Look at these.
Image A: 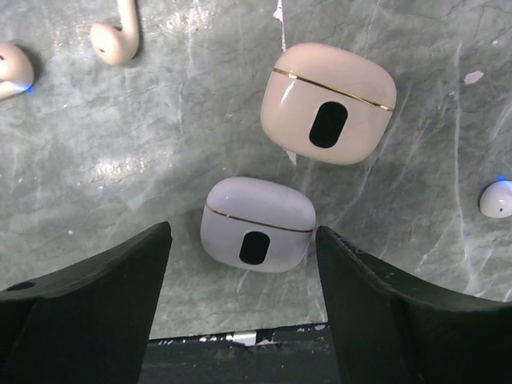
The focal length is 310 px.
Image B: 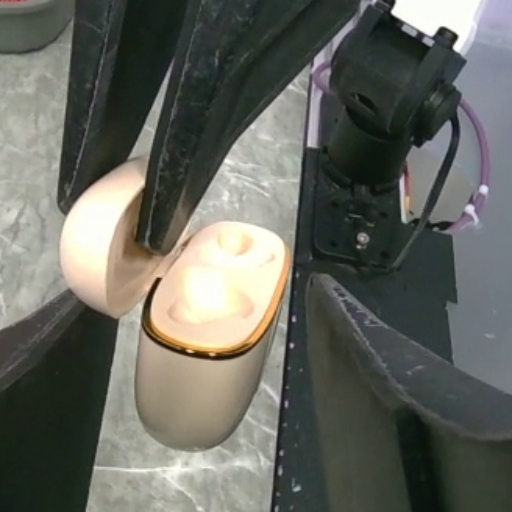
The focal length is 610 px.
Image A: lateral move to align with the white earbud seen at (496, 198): 12.8 centimeters to the right
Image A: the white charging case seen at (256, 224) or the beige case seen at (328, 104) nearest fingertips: The white charging case
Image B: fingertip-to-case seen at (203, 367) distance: 4.9 centimeters
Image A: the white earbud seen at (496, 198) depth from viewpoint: 15.7 centimeters
